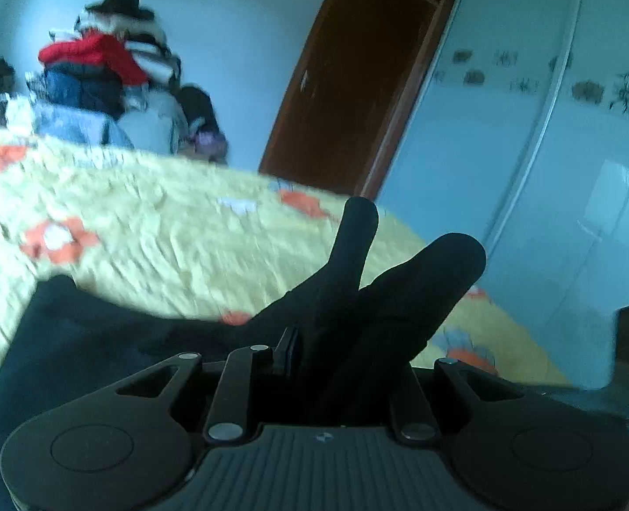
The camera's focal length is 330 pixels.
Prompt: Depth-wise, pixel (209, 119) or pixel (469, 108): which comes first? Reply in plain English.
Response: Closer: pixel (469, 108)

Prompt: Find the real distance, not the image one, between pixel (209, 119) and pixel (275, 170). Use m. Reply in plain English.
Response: approx 0.7 m

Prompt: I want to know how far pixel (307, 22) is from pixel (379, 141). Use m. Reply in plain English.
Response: I'd say 1.1 m.

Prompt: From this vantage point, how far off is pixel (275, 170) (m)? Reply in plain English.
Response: Somewhere near 2.5 m.

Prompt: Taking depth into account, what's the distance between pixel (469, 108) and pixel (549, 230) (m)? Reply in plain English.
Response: Roughly 0.6 m in a straight line.

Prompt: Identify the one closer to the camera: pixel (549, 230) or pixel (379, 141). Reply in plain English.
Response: Going with pixel (549, 230).

